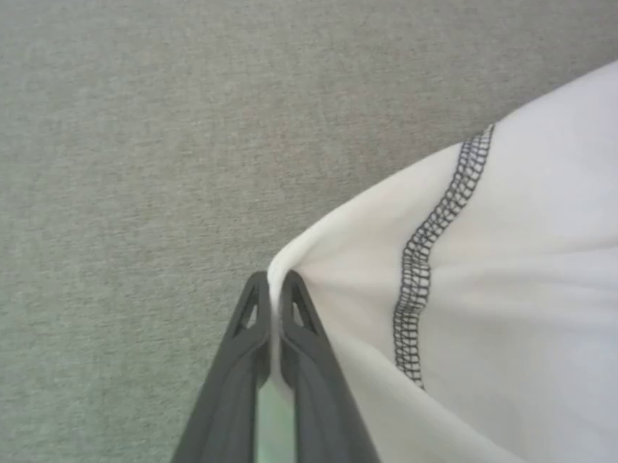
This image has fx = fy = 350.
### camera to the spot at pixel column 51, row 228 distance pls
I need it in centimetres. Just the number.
13

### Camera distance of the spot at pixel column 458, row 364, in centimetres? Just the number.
12

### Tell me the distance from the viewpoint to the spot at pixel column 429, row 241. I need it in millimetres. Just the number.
122

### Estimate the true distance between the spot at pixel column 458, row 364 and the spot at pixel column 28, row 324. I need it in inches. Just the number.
6

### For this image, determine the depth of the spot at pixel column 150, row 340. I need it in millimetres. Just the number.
119

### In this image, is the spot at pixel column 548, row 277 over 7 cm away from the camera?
yes

